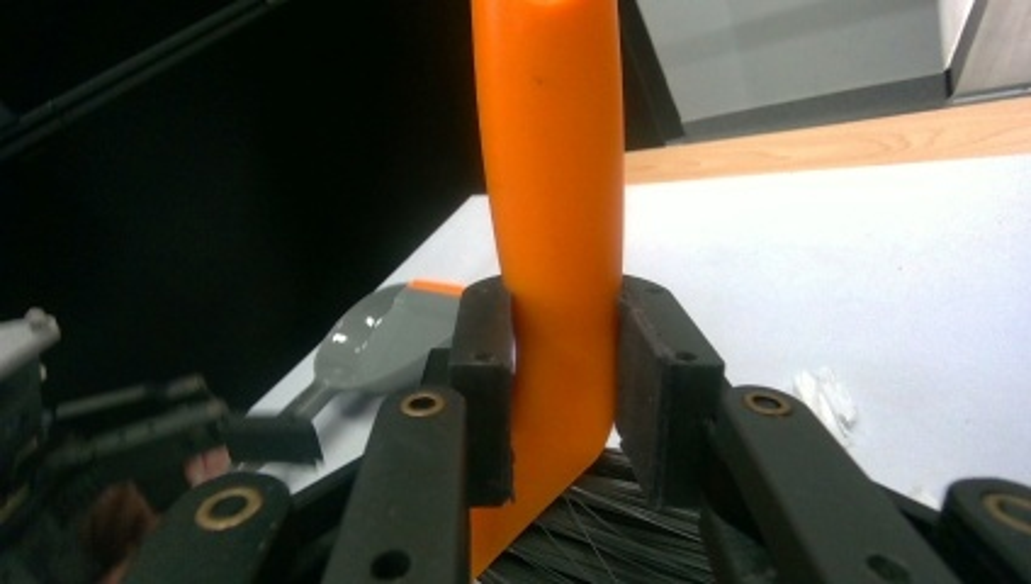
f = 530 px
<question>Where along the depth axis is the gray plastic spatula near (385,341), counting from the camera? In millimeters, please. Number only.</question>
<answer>503</answer>
